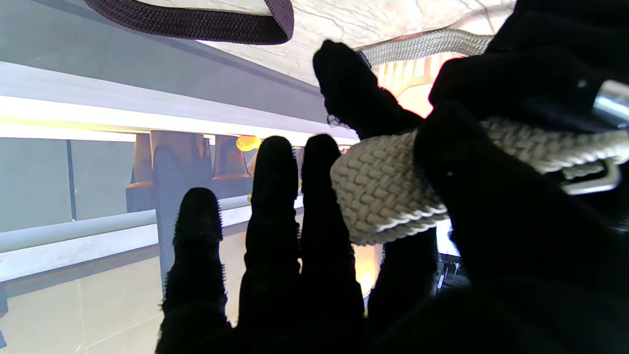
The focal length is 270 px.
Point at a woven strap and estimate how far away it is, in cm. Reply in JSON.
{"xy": [190, 23], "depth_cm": 30.6}
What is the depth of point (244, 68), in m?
0.467
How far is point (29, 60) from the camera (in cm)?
25.5
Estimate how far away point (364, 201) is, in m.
0.087
